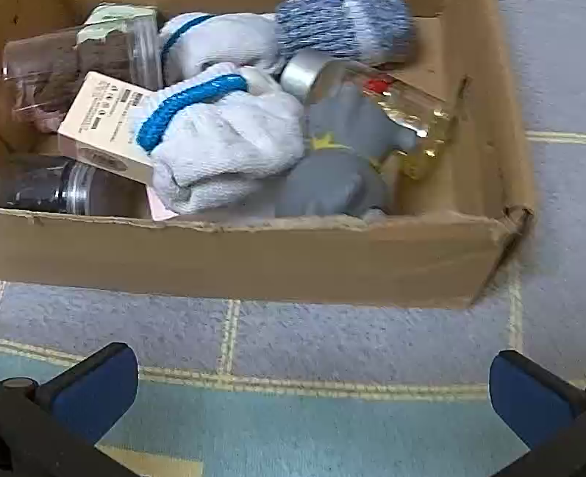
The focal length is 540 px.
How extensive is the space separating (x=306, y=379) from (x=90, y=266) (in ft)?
0.38

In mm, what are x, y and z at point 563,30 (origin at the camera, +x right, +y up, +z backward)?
(194, 149, -338)

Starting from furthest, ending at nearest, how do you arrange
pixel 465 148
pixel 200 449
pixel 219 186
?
pixel 465 148 → pixel 200 449 → pixel 219 186

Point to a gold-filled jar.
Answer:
(393, 99)

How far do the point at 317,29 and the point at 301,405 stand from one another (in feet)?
0.67

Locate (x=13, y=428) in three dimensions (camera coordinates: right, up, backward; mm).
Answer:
(-43, -29, -73)

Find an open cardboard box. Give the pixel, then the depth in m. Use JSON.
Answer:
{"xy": [216, 247], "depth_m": 0.201}

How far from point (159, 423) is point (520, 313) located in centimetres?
19.1

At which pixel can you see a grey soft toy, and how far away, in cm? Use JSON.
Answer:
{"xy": [341, 161], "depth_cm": 20.9}

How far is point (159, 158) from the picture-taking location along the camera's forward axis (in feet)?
0.73

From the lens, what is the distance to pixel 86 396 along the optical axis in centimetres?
10.4

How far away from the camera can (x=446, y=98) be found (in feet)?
1.04

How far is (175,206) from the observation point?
0.23 metres

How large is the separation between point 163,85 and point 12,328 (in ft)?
0.56

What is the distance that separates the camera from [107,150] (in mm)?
246

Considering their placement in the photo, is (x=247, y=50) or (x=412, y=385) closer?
(x=412, y=385)

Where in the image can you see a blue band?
[177,103]

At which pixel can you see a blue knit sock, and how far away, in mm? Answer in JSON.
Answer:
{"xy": [345, 18], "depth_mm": 294}

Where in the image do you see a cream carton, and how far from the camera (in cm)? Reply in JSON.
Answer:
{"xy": [106, 121], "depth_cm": 25.0}

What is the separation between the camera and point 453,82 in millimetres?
309

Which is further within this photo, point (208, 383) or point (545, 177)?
point (545, 177)

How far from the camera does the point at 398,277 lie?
0.22m

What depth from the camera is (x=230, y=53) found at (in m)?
0.30
